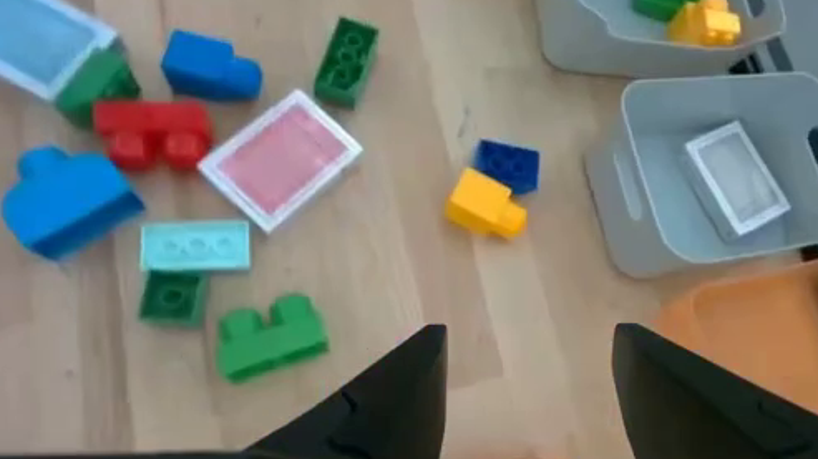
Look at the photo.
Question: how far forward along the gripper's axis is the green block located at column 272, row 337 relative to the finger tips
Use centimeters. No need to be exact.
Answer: 19 cm

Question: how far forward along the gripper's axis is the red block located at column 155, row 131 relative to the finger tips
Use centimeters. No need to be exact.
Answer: 25 cm

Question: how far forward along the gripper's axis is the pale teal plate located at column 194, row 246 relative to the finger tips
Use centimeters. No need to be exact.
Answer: 23 cm

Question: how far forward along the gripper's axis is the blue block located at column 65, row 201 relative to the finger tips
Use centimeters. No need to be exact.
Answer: 21 cm

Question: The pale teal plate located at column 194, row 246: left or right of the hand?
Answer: Left

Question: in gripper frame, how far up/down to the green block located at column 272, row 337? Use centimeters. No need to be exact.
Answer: Down: 10 cm

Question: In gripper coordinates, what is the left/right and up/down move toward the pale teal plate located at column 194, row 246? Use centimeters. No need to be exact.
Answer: Left: 19 cm, down: 6 cm

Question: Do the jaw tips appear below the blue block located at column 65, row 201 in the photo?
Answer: Yes

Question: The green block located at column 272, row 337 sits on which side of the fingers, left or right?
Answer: Left

